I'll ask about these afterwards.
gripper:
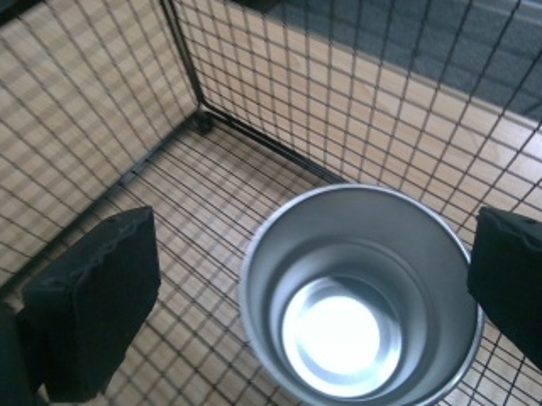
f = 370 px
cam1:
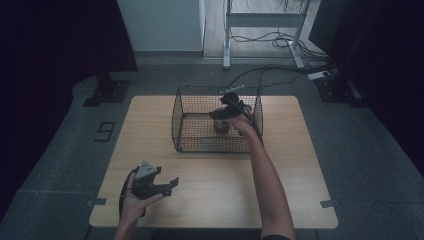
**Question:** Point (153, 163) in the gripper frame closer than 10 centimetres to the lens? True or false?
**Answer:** False.

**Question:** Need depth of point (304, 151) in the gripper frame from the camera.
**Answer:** 25.7 centimetres.

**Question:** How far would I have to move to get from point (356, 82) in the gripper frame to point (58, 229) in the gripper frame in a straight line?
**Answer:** 24.5 centimetres.

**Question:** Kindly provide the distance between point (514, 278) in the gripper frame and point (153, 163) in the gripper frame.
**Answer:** 24.4 centimetres.

